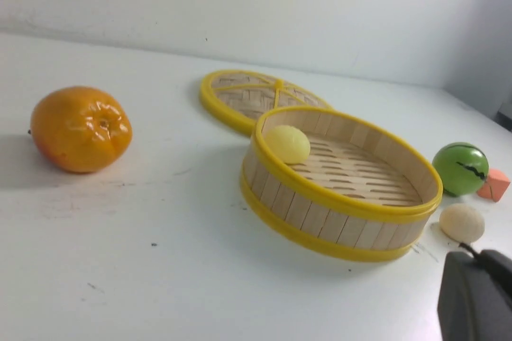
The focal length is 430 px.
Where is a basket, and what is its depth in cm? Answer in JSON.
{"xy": [348, 202], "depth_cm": 38.5}
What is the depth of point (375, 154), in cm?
56.8
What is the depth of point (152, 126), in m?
0.524
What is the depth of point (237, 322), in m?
0.319
